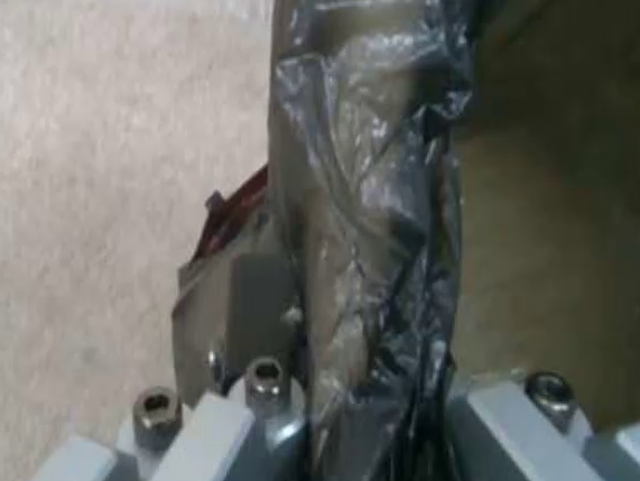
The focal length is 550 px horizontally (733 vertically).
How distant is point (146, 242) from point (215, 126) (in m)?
0.110

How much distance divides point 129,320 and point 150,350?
0.024 meters

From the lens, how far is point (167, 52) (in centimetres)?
49.1

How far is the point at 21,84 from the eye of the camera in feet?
1.378

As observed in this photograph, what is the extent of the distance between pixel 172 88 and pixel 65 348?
0.656 feet

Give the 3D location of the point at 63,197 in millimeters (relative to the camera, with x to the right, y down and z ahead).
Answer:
(-205, -26, 412)

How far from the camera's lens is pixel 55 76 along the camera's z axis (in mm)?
436

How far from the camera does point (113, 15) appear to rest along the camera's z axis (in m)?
0.478

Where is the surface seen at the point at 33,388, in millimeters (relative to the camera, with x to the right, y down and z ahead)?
(-204, 79, 364)

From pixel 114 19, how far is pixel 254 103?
14.1cm

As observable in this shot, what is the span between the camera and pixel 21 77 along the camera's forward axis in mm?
422

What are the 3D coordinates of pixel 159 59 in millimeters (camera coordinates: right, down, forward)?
(-147, -124, 485)

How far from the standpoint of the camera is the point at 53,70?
437 millimetres

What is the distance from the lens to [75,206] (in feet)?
1.359

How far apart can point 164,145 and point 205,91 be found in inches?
2.42

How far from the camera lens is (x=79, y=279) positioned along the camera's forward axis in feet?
1.311

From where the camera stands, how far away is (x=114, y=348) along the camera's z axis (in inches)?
15.60

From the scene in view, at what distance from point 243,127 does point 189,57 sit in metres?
0.071
